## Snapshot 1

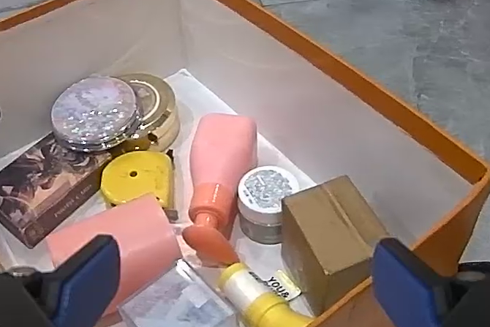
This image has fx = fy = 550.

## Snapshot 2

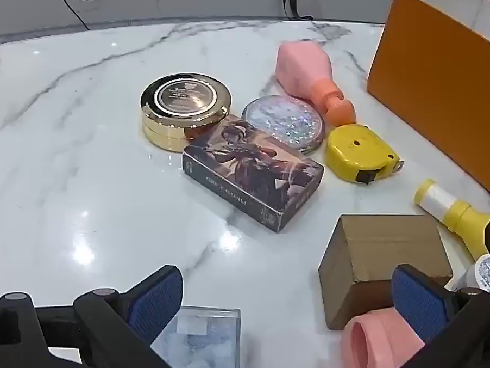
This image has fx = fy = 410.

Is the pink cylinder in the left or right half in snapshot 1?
Left
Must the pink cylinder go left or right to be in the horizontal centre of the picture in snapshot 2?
Left
